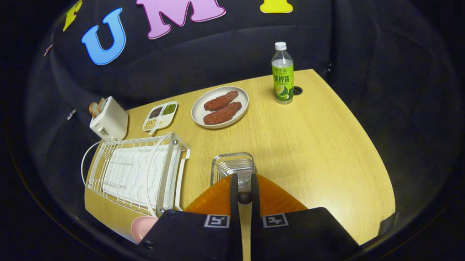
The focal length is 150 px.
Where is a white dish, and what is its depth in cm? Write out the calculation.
Position in the image: (200, 112)
Edges: (192, 118), (248, 97)
Size in the image = √((248 − 192)² + (118 − 97)²) = 60 px
Actual size ≈ 20.5 cm
Distance = focal length × actual size ÷ size in the image = 150 × 20.5 ÷ 60 = 51.2 cm
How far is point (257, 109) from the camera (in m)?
0.478
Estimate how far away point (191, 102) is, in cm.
58.3
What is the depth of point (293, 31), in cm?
57.7
